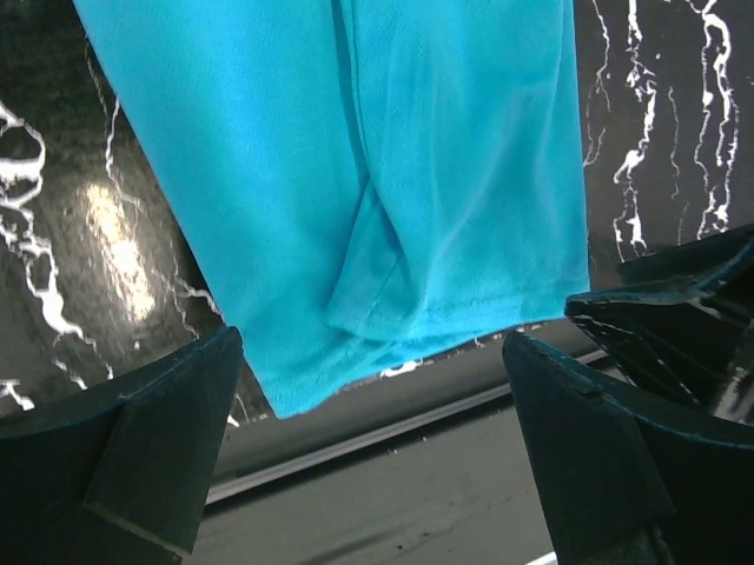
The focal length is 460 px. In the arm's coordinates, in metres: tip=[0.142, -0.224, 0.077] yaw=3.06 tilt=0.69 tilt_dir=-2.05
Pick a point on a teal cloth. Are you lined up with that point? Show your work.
Teal cloth: pixel (365, 161)
Going straight down, the gripper lands at: (334, 302)
Error right in the image ≈ 0.015 m
Error up in the image ≈ 0.059 m
Image right, in the arm's axes = (cos(yaw), sin(yaw)) = (cos(3.06), sin(3.06)) = (-0.997, 0.082)
Image up, in the arm's axes = (-sin(yaw), cos(yaw)) = (-0.082, -0.997)
Move = error right · image right + error up · image up = 0.015 · (-0.997, 0.082) + 0.059 · (-0.082, -0.997) = (-0.020, -0.058) m
Target = tip + move = (0.142, -0.224) + (-0.020, -0.058) = (0.122, -0.282) m
Distance to move = √((-0.020)² + (-0.058)²) = 0.061 m
Lined up (within 0.02 m)? 0.061 ≥ 0.02, so no
